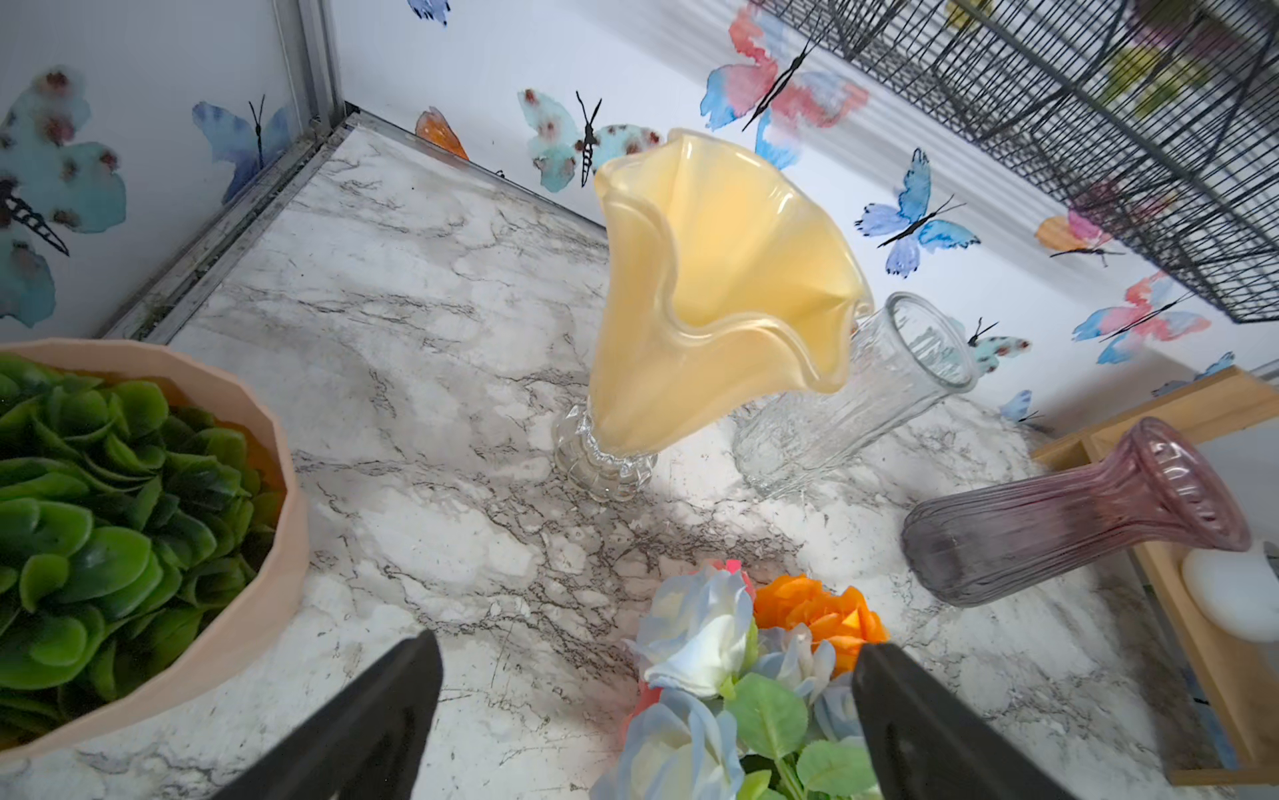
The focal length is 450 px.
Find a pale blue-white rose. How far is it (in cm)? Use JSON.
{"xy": [690, 640], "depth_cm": 20.9}
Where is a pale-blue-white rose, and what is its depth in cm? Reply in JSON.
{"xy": [788, 662], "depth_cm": 24.2}
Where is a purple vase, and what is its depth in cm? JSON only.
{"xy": [992, 540], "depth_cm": 39.3}
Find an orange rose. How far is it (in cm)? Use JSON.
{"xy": [793, 601], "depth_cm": 32.7}
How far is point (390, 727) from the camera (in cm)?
8.2
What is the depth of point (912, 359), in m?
0.287
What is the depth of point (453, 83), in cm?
44.6
